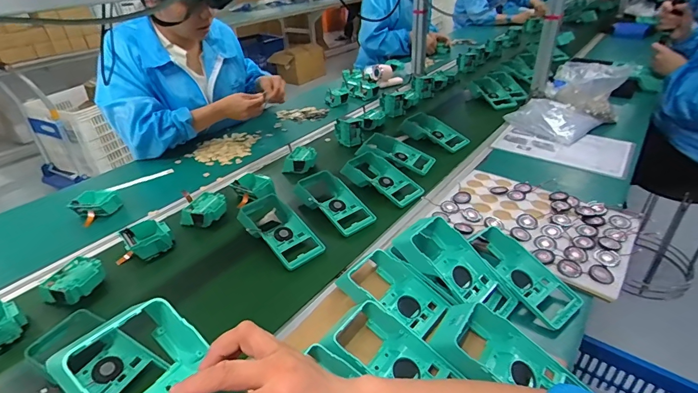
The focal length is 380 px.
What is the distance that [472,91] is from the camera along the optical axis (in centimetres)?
141.8

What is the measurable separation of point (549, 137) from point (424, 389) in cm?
94.1

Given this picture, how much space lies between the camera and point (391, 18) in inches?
74.26

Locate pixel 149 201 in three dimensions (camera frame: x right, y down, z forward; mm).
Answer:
(-493, 12, 946)

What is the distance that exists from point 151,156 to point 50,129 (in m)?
1.687

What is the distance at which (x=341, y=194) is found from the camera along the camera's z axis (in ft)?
2.779

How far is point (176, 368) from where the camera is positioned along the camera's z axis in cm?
32.9

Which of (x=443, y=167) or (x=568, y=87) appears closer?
(x=443, y=167)

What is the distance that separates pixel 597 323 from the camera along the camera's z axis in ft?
6.440

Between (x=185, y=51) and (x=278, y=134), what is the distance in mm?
350

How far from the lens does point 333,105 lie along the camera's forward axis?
1409mm

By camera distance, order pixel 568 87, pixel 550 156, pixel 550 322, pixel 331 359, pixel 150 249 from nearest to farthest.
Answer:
pixel 331 359, pixel 550 322, pixel 150 249, pixel 550 156, pixel 568 87

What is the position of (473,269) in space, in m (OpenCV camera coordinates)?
(0.193, 0.112, 0.590)

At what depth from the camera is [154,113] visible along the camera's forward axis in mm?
1026

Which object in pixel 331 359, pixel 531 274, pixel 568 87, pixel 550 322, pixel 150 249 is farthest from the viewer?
pixel 568 87

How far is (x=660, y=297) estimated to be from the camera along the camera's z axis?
170.9 centimetres

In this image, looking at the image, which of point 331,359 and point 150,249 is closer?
point 331,359

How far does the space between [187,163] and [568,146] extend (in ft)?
3.393

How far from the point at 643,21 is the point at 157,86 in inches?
102.09

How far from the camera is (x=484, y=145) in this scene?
104.3 centimetres

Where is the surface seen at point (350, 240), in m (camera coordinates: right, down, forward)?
(0.004, 0.087, 0.750)

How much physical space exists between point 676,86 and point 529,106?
0.495 m

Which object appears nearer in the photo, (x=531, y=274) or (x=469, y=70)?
(x=531, y=274)
